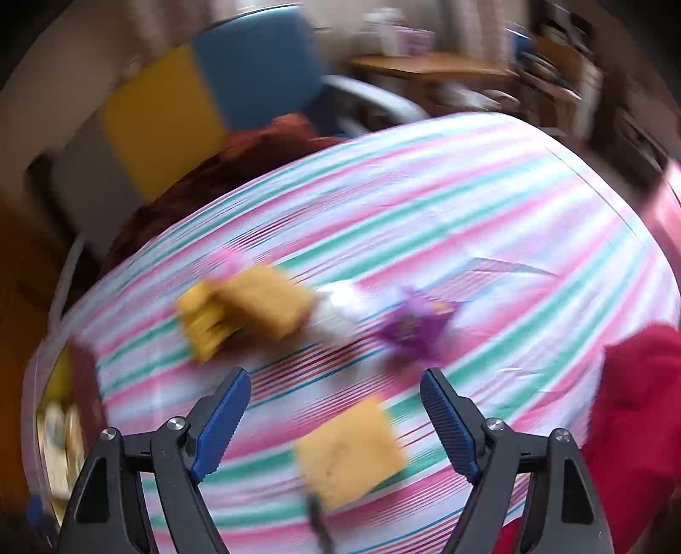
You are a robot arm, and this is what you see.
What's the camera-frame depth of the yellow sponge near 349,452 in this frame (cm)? 14.1 centimetres
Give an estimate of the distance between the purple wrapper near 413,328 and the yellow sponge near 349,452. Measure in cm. 9.7 centimetres
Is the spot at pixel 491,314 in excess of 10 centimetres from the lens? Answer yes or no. yes
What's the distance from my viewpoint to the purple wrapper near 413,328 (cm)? 18.5 centimetres
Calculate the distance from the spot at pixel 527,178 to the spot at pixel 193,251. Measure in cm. 49.1 centimetres
